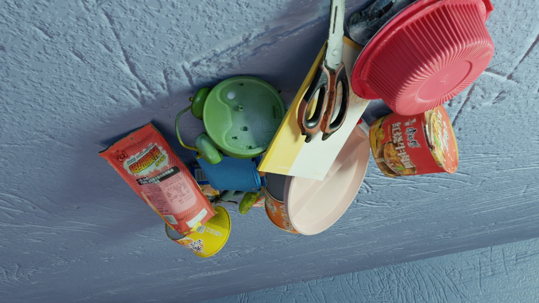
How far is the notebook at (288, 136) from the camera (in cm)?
54.3
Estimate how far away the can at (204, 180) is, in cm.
80.9
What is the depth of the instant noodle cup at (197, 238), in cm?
95.9
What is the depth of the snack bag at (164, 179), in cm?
68.3
